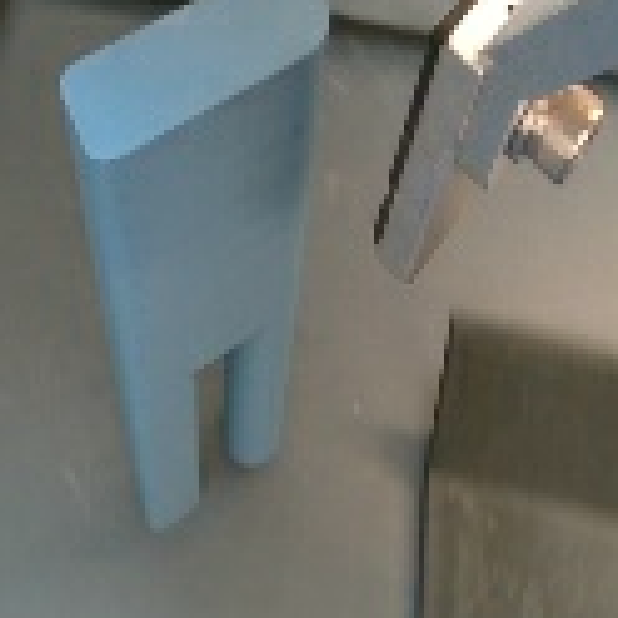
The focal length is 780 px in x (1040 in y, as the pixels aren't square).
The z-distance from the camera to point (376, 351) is 30 cm.
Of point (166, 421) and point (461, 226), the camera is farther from point (461, 226).
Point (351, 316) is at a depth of 30 cm.
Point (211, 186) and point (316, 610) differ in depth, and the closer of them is point (211, 186).
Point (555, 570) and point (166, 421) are 13 cm apart.
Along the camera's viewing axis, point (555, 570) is 27 cm out.
